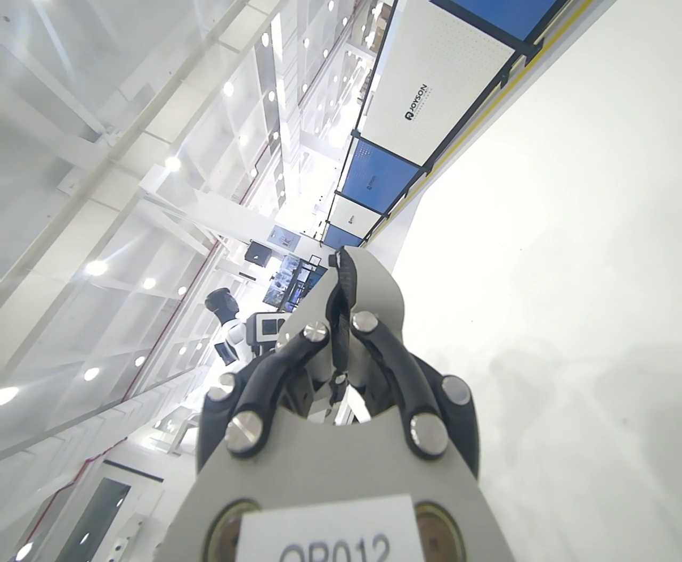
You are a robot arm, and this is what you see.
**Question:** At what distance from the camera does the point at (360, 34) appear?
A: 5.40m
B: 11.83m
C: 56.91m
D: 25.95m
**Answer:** A

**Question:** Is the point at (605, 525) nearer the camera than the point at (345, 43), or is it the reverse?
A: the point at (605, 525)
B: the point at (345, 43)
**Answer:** A

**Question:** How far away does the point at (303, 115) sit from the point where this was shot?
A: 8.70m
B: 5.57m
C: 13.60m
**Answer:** B

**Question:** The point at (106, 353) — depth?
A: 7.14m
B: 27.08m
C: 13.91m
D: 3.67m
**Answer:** D

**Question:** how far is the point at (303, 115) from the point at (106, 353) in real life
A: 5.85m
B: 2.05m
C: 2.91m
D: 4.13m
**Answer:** A

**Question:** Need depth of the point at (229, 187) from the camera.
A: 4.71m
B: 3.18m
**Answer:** A

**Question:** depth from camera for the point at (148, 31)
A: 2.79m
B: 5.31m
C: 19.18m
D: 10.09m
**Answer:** A

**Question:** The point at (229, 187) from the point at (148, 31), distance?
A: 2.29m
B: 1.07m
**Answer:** A

